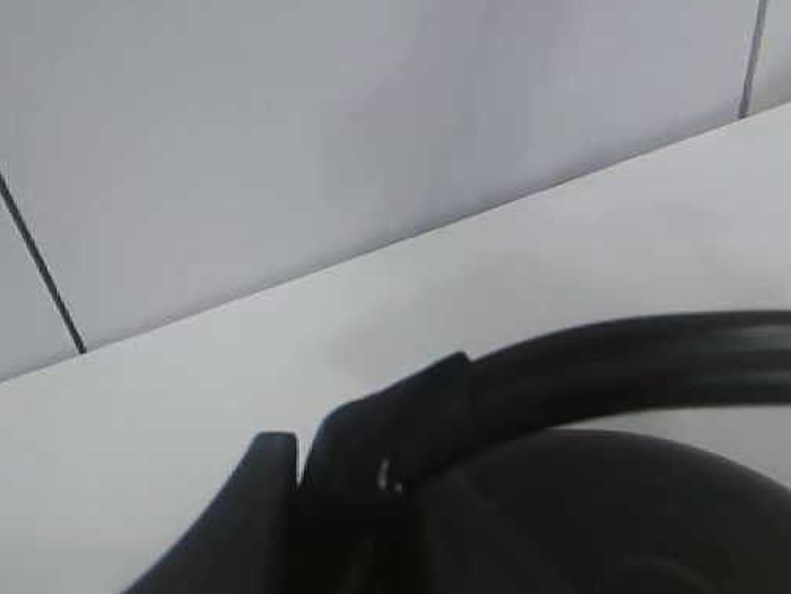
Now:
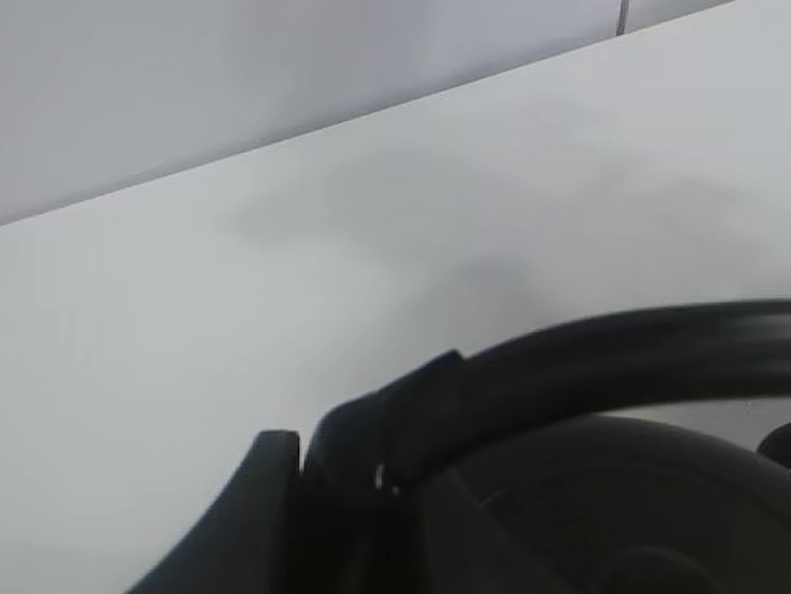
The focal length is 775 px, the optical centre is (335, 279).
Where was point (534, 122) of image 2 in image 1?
[656, 224]
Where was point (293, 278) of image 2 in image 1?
hidden
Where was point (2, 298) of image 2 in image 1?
[92, 437]
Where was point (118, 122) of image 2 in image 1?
[210, 241]
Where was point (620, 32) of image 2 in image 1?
[741, 114]
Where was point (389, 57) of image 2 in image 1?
[492, 156]
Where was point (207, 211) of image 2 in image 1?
[301, 334]
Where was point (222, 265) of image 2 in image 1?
[320, 401]
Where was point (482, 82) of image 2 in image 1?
[593, 176]
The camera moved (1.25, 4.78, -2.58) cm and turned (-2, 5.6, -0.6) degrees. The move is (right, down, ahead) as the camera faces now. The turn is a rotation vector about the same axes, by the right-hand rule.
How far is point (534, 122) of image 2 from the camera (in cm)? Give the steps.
Same point in image 1: (656, 224)
Lens distortion: small
Corrected for the turn = (656, 224) rotated by (2, -5.6, 0.6) degrees = (572, 202)
Parallax in y = 202 - 122 = 80 px
Pixels from centre = 202 - 279 = -77 px
Depth = (focal length * move down - pixels from centre * move ahead) / parallax = (775 * 4.78 - (-77) * (-2.58)) / 80 = (3704.5 - 198.66) / 80 = 3505.84 / 80 = 43.8 cm
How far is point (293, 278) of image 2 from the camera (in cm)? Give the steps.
Same point in image 1: hidden, so can't triangulate
Depth ~ 35.5 cm
